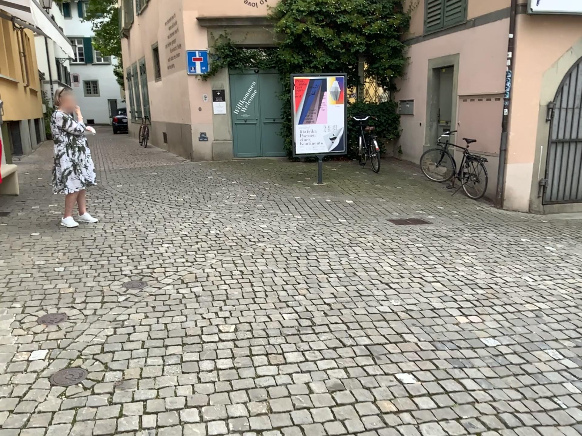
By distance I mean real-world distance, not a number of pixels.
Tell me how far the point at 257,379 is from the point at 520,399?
1383mm

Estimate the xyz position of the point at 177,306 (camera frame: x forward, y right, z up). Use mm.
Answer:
(3488, -785, -638)

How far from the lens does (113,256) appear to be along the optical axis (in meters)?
4.55

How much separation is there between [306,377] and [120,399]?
0.96m

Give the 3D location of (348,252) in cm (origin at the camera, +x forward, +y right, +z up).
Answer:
(490, 63, -34)

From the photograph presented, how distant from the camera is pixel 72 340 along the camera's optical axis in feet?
9.69

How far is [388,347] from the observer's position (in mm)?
2986

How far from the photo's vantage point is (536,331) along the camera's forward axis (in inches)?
131

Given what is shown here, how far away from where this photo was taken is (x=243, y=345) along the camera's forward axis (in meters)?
2.95

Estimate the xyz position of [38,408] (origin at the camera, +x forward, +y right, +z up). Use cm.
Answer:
(229, -117, -90)

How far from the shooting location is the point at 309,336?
3098 millimetres

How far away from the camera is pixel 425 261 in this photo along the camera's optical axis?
4723mm

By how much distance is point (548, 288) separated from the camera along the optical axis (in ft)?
13.5

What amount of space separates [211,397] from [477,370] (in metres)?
1.52

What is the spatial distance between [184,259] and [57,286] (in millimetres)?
1127

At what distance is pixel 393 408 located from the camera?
2365 millimetres

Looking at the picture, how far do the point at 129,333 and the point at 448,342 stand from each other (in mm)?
2027
